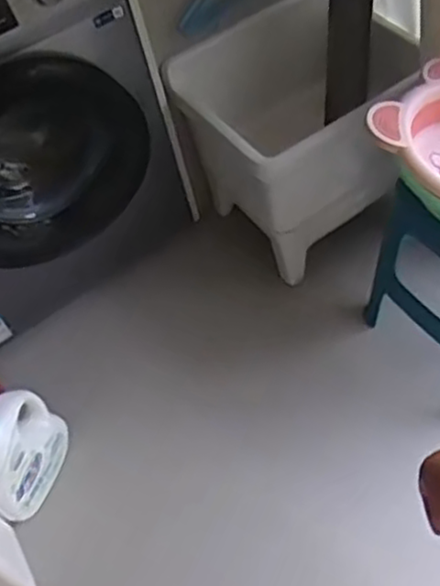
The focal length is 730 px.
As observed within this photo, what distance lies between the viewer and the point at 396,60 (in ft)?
5.158

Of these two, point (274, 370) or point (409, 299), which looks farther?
point (274, 370)

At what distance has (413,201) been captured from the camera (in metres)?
1.219

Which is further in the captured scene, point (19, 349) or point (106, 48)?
point (19, 349)

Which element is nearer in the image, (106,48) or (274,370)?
(106,48)

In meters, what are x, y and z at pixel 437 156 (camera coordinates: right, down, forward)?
(0.395, -0.246, 1.270)

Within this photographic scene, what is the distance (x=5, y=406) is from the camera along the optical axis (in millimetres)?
1444

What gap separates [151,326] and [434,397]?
68.4cm

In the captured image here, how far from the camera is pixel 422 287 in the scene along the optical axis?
1.353 metres

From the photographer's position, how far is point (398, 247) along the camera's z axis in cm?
137.2

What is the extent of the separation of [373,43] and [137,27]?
52.8 centimetres

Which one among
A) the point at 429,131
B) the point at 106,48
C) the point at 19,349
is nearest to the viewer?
the point at 429,131

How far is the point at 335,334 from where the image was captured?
1668 millimetres

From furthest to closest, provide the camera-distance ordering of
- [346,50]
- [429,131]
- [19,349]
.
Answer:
1. [19,349]
2. [346,50]
3. [429,131]

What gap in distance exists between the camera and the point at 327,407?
1641 mm

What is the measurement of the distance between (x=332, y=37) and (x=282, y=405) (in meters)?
0.842

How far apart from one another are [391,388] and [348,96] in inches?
26.84

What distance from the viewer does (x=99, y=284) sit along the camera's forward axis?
1.737 metres

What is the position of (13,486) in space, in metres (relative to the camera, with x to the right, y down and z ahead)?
(-0.376, 0.352, 1.443)

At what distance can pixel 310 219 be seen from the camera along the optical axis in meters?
1.585

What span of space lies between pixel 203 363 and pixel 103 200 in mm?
480

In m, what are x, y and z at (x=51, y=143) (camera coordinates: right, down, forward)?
(-0.344, -0.308, 1.502)

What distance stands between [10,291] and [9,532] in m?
0.489
